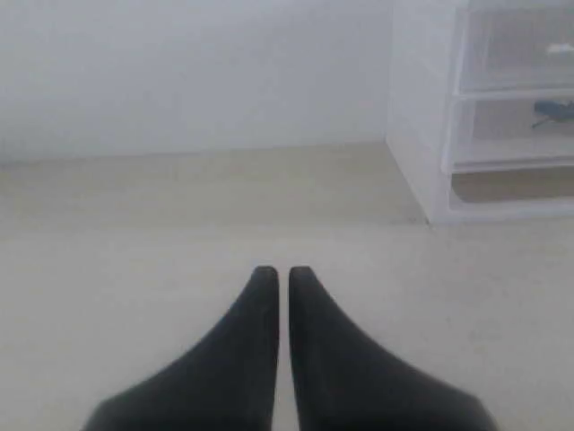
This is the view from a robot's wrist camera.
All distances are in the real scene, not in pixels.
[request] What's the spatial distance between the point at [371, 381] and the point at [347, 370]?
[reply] 0.5 centimetres.
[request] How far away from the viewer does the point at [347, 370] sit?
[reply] 6.6 centimetres.
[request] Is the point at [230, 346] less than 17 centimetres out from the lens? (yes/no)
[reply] Yes.
